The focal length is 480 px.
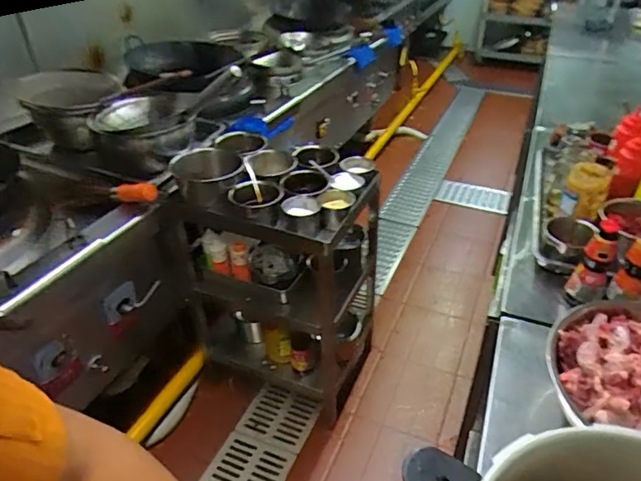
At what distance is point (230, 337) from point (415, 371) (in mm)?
747

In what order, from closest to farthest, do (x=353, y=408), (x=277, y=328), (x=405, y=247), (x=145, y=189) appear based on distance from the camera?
(x=145, y=189) < (x=277, y=328) < (x=353, y=408) < (x=405, y=247)

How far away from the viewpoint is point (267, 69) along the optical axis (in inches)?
83.00

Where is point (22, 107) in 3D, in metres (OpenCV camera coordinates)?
(-0.869, -0.391, 1.479)

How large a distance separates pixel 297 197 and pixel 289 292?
315 mm

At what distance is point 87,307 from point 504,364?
1012mm

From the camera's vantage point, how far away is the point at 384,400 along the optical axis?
5.706 feet

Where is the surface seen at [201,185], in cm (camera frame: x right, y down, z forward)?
(-31.3, -14.5, 129.5)

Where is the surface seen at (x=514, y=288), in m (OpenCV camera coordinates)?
(0.431, 0.106, 1.031)

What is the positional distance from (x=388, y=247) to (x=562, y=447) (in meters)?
1.913

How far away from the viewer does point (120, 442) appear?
358mm

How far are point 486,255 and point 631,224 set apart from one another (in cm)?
140.1

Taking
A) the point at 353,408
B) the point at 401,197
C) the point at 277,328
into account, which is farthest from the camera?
the point at 401,197

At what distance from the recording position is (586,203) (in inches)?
41.99

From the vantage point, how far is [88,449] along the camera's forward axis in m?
0.338

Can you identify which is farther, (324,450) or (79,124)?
(324,450)

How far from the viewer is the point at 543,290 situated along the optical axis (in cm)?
99.6

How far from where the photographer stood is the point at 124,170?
1440mm

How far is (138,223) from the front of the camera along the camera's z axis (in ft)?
4.072

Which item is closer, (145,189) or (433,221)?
(145,189)

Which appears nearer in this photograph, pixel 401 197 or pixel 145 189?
pixel 145 189

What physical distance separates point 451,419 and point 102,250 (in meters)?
1.281

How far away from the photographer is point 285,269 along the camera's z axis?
1.433 m
